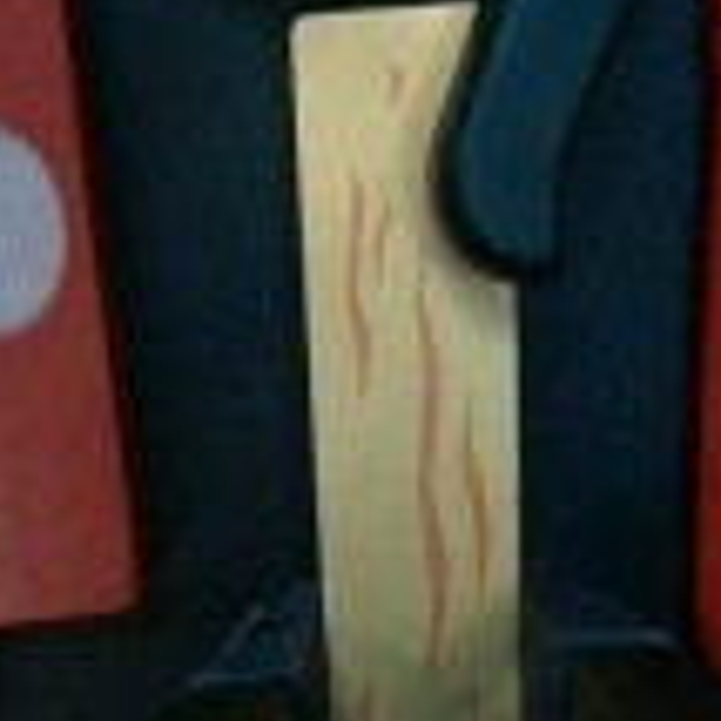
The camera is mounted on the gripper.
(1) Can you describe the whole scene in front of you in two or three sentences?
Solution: A pale yellowish strip with reddish, wood-grain-like streaks stands upright in the middle of a dark blue background. A dark blue curved piece overlaps its upper right side, and a red panel with a pale round patch is partly in view on the left. A sliver of something bright red shows at the right edge, and the picture is rather blurry.
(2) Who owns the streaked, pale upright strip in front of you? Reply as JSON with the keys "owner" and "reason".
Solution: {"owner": null, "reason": "I can't tell who owns the strip from the photo."}
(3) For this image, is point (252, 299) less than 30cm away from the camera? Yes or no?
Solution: yes
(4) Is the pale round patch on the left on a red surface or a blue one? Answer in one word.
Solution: Red
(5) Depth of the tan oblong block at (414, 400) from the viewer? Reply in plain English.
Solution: I'd estimate 12.5cm.
